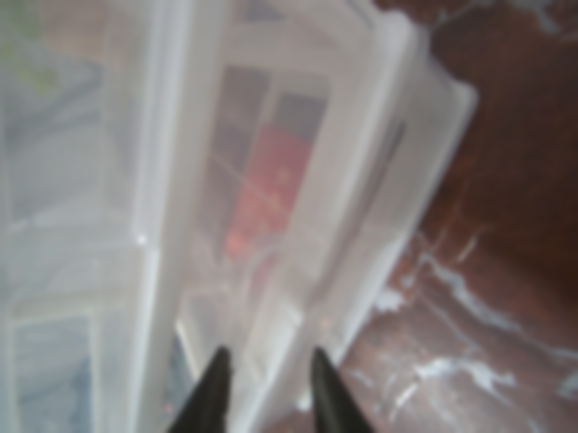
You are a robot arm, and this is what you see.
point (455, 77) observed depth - 0.14 meters
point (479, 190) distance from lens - 0.13 meters
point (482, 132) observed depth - 0.13 meters
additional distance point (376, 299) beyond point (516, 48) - 0.04 meters
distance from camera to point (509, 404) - 0.12 meters
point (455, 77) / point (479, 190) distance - 0.06 meters
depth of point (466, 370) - 0.13 meters
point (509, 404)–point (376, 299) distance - 0.07 meters
